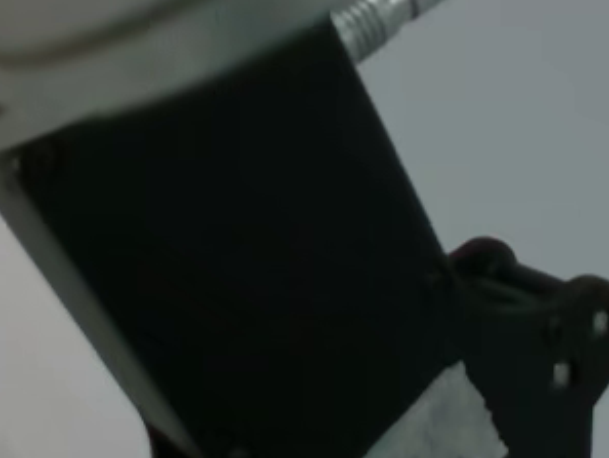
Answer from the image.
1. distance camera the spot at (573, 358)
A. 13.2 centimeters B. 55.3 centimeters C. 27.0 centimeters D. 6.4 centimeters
A
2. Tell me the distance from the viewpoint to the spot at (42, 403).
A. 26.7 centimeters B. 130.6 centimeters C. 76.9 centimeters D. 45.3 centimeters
A
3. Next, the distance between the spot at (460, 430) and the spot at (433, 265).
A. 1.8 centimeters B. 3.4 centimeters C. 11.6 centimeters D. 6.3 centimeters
A
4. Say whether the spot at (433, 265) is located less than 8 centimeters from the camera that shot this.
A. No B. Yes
A
